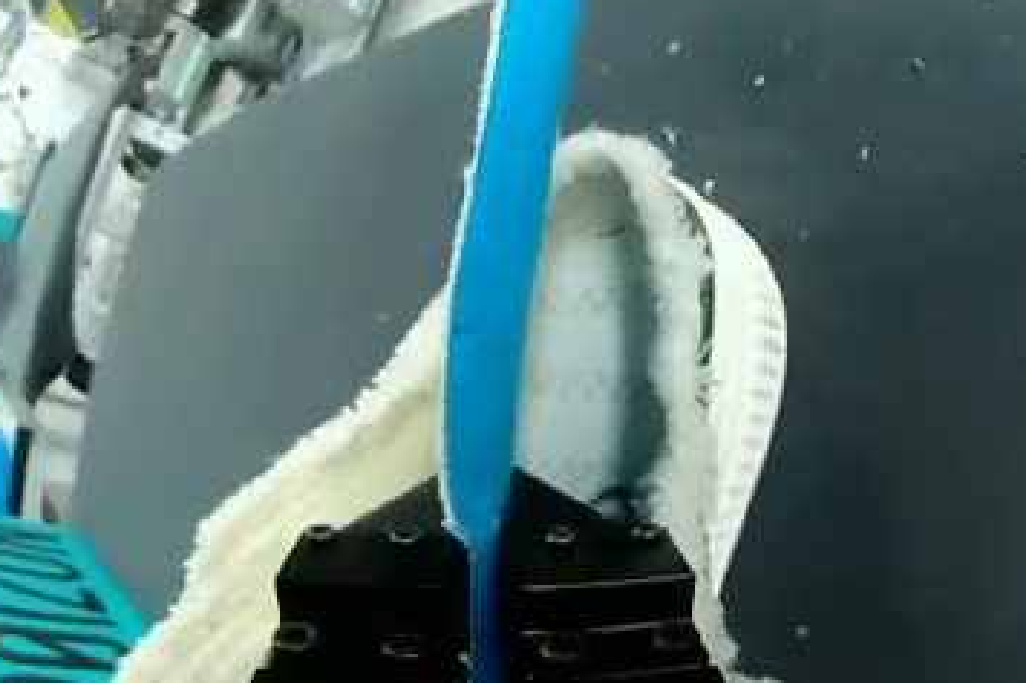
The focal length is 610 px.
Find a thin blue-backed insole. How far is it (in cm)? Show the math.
Pixel: (537, 12)
Edges: (448, 332), (526, 340)
Apparent size = sqrt((526 - 448)**2 + (340 - 332)**2) = 78 px
Actual size ~ 1.2 cm
Depth = focal length * actual size / apparent size = 610 * 1.2 / 78 = 9.4 cm
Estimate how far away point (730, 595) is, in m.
0.132
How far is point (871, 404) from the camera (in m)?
0.127
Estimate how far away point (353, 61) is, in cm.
35.2
